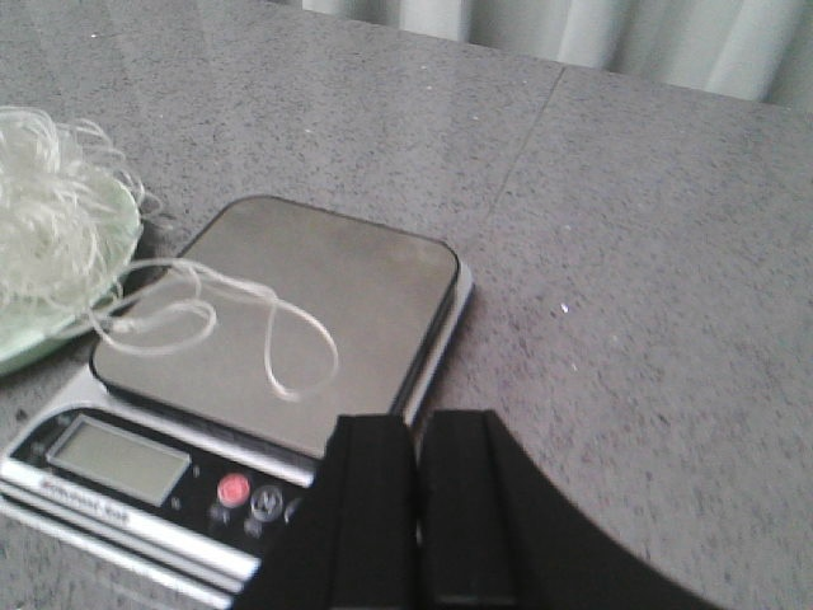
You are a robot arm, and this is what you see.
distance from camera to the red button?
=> 249 mm
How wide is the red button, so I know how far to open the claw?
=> 12 mm
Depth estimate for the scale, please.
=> 256 mm
